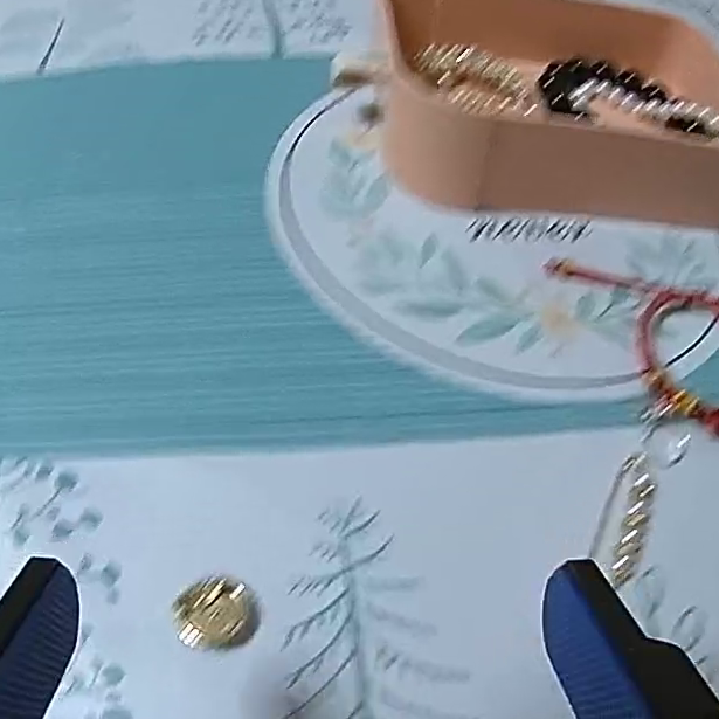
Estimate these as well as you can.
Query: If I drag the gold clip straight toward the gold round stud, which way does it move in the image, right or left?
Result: Left.
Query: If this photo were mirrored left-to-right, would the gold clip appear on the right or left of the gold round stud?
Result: Left.
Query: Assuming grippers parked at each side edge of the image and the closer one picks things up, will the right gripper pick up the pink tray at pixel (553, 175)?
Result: Yes.
